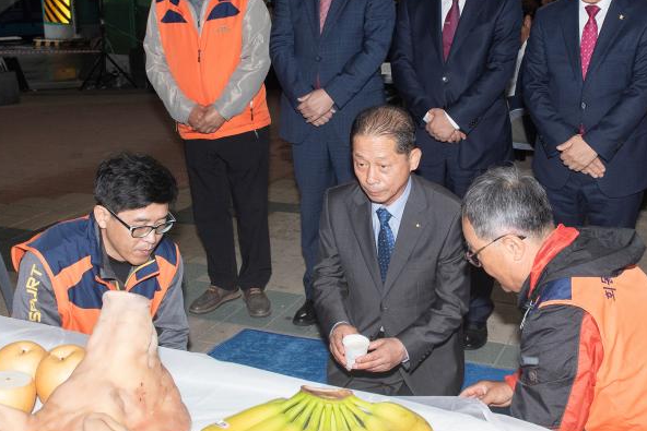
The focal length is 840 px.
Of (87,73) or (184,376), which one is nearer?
(184,376)

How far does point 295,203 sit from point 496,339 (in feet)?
9.33

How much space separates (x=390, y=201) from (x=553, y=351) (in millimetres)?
1019

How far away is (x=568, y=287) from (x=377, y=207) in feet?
3.45

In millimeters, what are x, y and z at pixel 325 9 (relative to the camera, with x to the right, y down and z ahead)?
(10, -1011, 4104)

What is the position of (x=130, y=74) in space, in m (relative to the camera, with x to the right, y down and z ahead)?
(-3.25, -2.39, 14.42)

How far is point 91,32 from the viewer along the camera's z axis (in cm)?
2198

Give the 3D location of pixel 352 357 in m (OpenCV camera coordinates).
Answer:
(0.07, 0.35, 2.12)

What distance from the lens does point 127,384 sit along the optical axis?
5.95 ft

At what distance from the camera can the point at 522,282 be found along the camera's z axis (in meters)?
2.07

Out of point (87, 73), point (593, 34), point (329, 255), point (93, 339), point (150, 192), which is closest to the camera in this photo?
point (93, 339)

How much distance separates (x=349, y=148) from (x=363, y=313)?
4.66 feet

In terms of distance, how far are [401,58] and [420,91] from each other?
0.70ft

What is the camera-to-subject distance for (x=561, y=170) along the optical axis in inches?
141

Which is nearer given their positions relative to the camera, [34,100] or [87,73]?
[34,100]

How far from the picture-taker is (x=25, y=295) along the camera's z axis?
2.58 metres

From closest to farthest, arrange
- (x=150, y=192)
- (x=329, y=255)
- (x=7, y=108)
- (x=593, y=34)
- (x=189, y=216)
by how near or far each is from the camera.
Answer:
(x=150, y=192), (x=329, y=255), (x=593, y=34), (x=189, y=216), (x=7, y=108)

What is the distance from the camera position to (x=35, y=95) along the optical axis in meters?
13.5

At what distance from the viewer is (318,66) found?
4.09m

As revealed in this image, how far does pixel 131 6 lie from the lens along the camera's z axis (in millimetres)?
14731

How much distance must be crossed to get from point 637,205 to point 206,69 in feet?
7.04

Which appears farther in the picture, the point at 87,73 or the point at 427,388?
the point at 87,73

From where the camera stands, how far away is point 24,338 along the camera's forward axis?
2.40 metres
